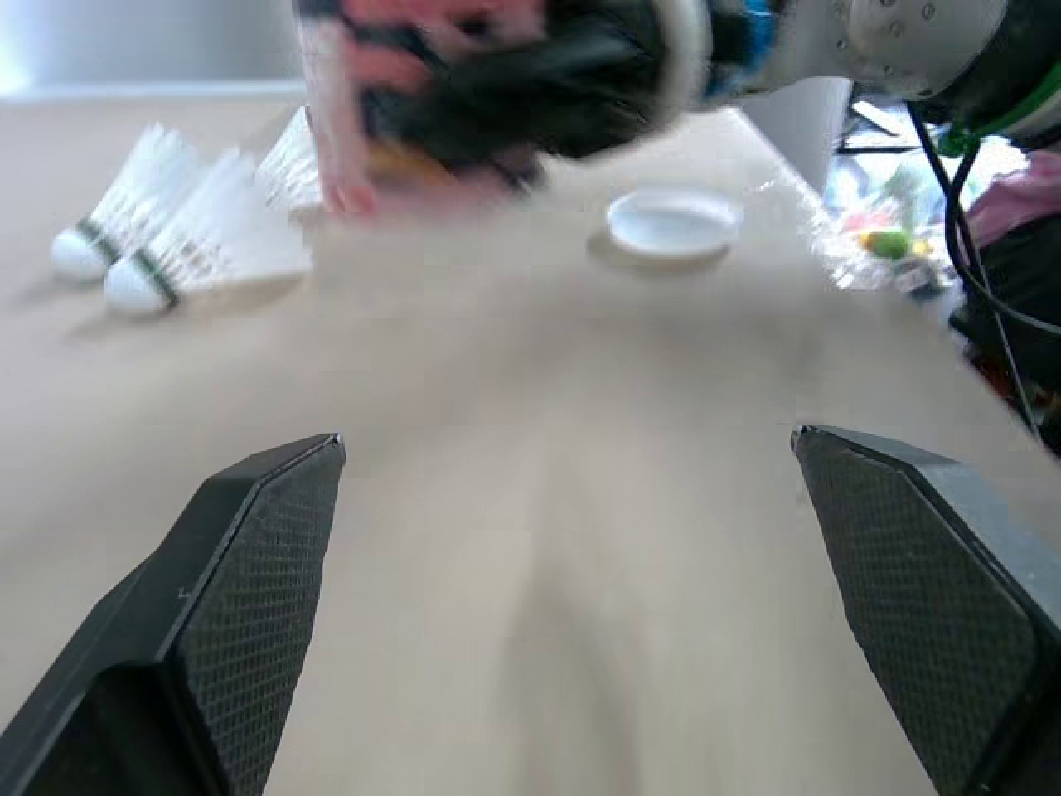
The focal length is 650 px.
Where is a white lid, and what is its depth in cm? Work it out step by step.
Pixel: (672, 219)
Edges: (609, 223), (741, 223)
Apparent span = 741 − 609 = 132 px
Physical span ≈ 7.2 cm
Depth = focal length × physical span / apparent span = 650 × 7.2 / 132 = 35.5 cm
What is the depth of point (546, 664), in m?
0.142
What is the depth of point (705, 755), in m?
0.125
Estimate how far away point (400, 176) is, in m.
0.188
